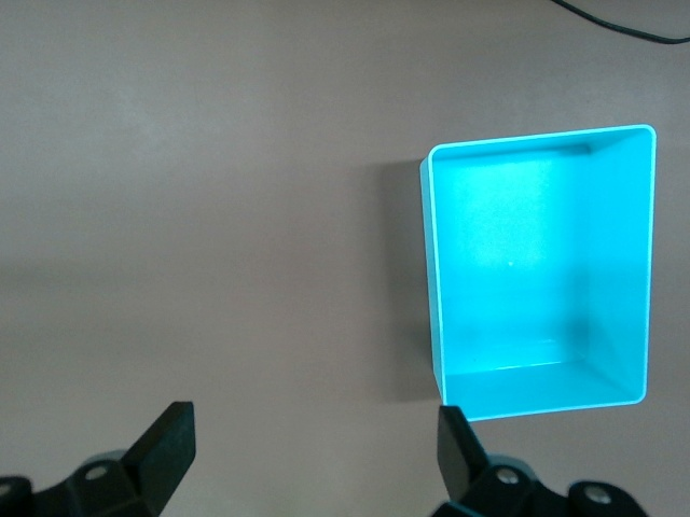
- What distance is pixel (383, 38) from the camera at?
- 50.8cm
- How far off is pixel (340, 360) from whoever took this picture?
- 58.2cm
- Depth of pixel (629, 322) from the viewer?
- 50.4cm
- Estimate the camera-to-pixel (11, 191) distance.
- 53.2cm
